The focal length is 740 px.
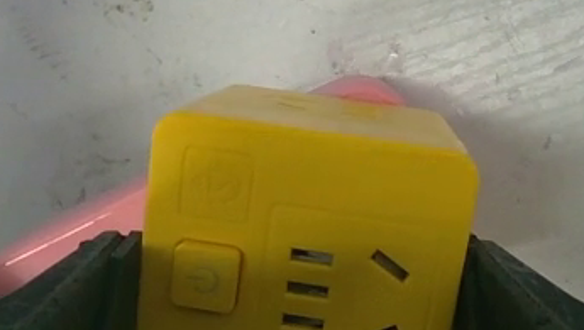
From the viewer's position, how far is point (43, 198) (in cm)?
28.6

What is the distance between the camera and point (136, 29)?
26.0 cm

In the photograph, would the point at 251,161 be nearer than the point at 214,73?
Yes

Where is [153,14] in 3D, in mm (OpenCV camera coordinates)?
(-48, -52, 256)

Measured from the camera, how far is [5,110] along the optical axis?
0.954ft

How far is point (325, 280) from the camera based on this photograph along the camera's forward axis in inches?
5.15

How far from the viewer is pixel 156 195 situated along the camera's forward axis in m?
0.13

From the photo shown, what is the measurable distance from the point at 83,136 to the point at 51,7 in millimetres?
50

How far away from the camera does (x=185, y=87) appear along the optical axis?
25.3 centimetres

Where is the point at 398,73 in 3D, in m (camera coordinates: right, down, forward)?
(0.032, -0.027, 0.218)

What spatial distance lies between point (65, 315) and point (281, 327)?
0.04m

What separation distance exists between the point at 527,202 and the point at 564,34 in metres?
0.05

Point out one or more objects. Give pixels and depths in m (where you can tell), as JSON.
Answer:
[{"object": "yellow cube plug", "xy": [307, 263], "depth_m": 0.131}, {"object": "pink socket block", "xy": [46, 246]}]

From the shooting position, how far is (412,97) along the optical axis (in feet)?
0.71

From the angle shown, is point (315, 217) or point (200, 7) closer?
point (315, 217)

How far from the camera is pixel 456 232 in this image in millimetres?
126

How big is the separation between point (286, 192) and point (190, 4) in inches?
5.41

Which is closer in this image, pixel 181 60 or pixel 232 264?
pixel 232 264
